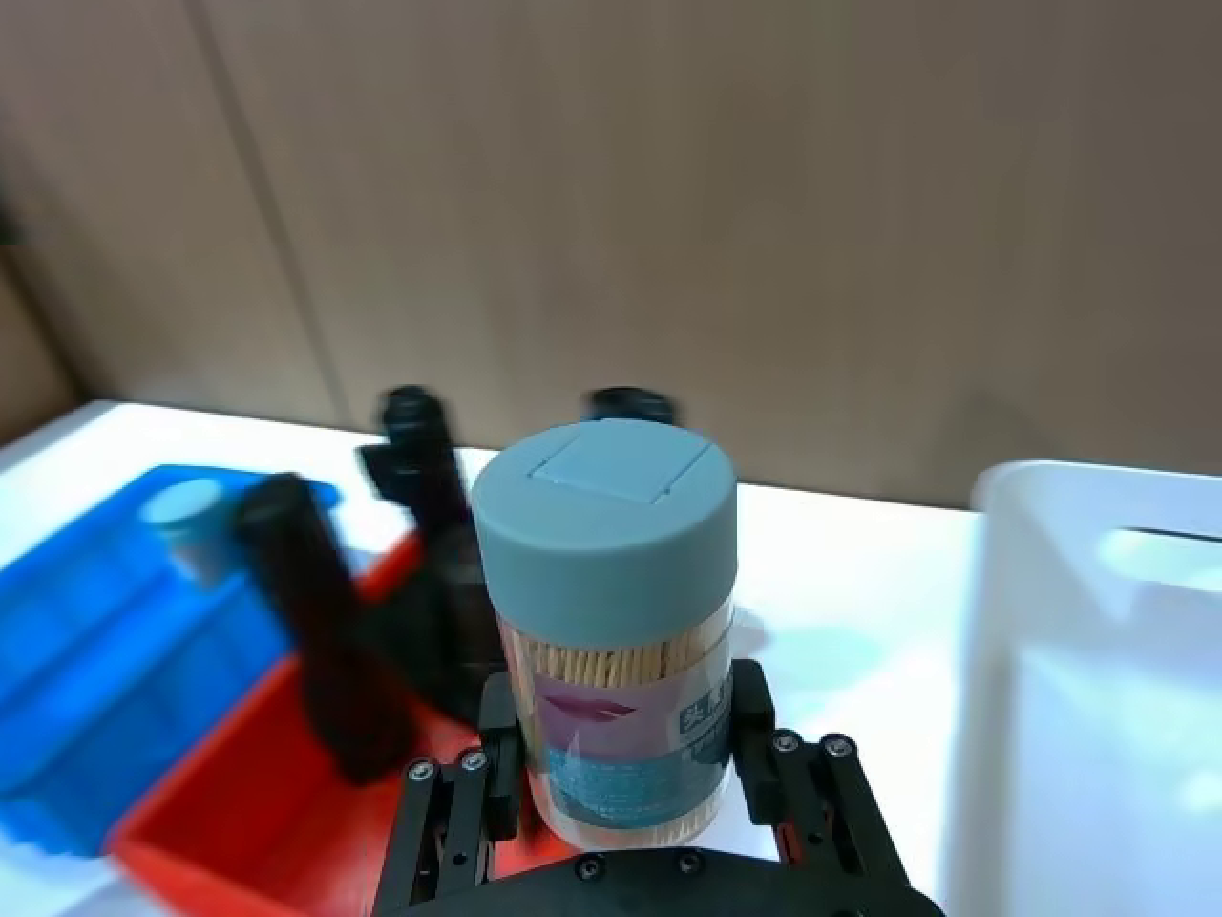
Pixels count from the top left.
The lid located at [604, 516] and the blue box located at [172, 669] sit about thirty-seven centimetres from each other.
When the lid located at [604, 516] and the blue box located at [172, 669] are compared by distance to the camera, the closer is the lid.
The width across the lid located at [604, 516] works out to four centimetres.
